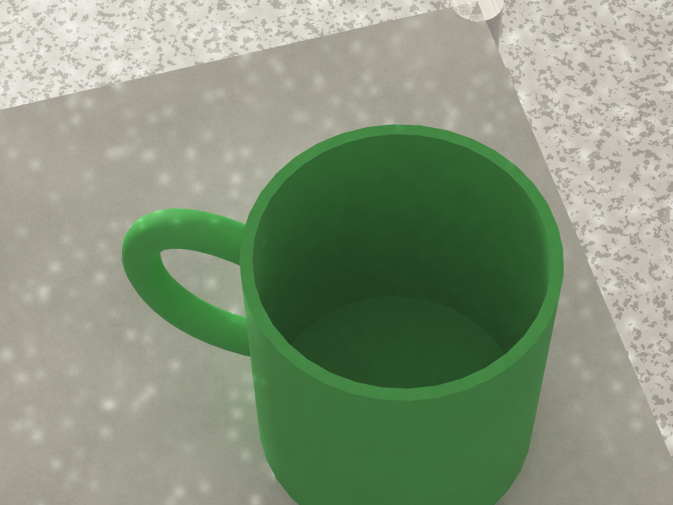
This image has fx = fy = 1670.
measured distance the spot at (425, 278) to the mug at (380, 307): 17 mm.
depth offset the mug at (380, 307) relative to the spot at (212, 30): -889 mm.
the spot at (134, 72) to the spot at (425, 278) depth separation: 876 mm.
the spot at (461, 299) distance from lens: 461 mm.
